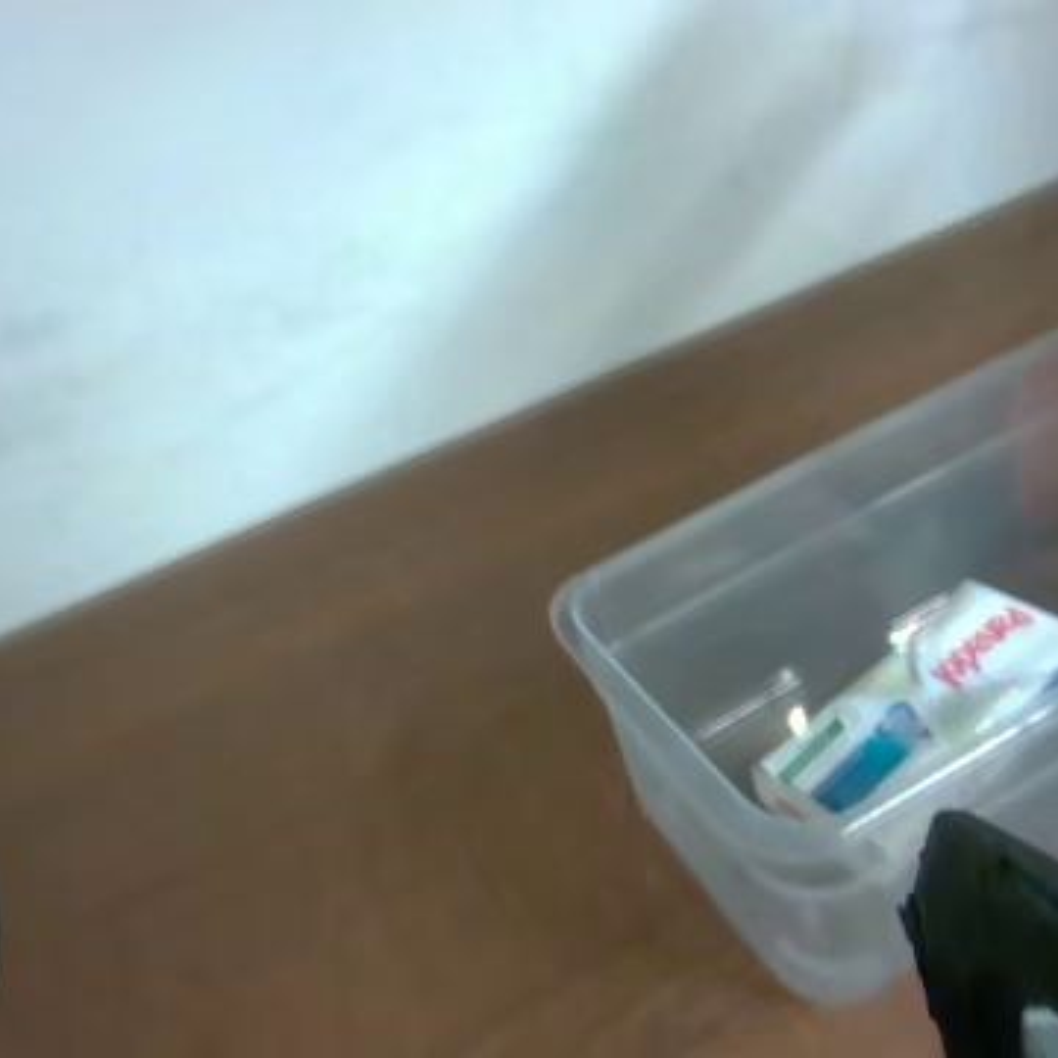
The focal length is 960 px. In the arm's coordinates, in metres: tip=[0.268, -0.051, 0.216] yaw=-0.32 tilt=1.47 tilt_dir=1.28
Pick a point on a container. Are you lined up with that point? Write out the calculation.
Container: pixel (724, 627)
Where the gripper would land if it went straight down: below the picture
Gap right in the picture: about 0.057 m
Gap up in the picture: about 0.225 m
Picture right, in the arm's axes = (cos(yaw), sin(yaw)) = (cos(-0.32), sin(-0.32)) = (0.949, -0.315)
Picture up, in the arm's axes = (-sin(yaw), cos(yaw)) = (0.315, 0.949)
Move = gap right * picture right + gap up * picture up = 0.057 * (0.949, -0.315) + 0.225 * (0.315, 0.949) = (0.125, 0.196) m
Target = tip + move = (0.268, -0.051) + (0.125, 0.196) = (0.393, 0.145) m
Distance to move = sqrt(0.125^2 + 0.196^2) = 0.232 m
Lined up (within 0.02 m)? 0.232 >= 0.02, so no
